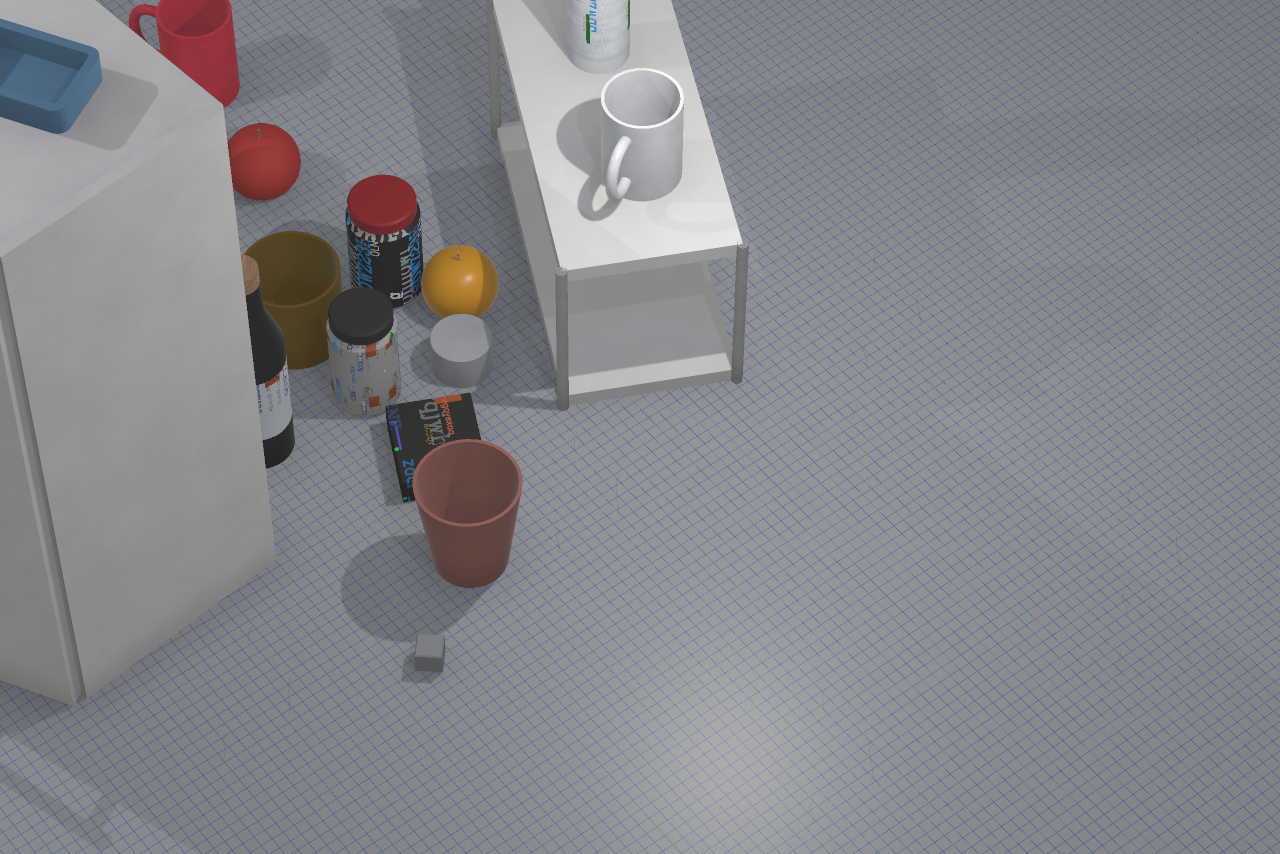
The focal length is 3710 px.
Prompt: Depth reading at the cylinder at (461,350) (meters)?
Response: about 3.24 meters

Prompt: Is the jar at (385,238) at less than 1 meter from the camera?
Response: no

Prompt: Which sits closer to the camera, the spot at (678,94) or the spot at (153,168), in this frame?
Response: the spot at (153,168)

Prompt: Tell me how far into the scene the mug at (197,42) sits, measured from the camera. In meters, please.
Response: about 3.39 meters

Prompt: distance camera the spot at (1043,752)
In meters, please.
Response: about 3.03 meters

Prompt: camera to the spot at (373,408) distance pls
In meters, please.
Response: about 3.23 meters

